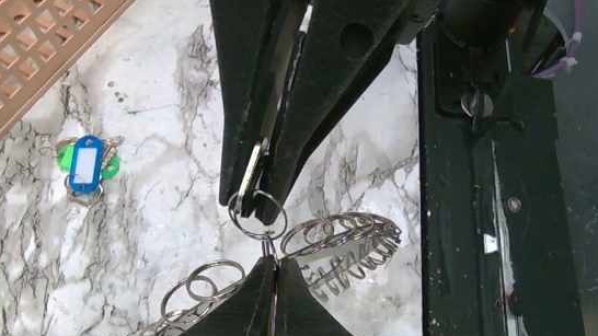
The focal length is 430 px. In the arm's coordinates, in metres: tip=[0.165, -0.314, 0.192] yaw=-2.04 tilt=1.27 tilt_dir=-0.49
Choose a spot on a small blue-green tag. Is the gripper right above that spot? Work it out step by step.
Small blue-green tag: at (82, 163)
Where the gripper would land: (274, 333)
Gap right in the picture: about -0.152 m
Gap up in the picture: about 0.126 m
Picture right, in the arm's axes = (cos(yaw), sin(yaw)) = (cos(-2.04), sin(-2.04)) = (-0.452, -0.892)
Picture up, in the arm's axes = (-sin(yaw), cos(yaw)) = (0.892, -0.452)
Move = gap right * picture right + gap up * picture up = -0.152 * (-0.452, -0.892) + 0.126 * (0.892, -0.452) = (0.181, 0.079) m
Target = tip + move = (0.165, -0.314) + (0.181, 0.079) = (0.346, -0.235) m
Length of the move = sqrt(0.181^2 + 0.079^2) = 0.197 m
Lined up (within 0.02 m)? 0.197 >= 0.02, so no
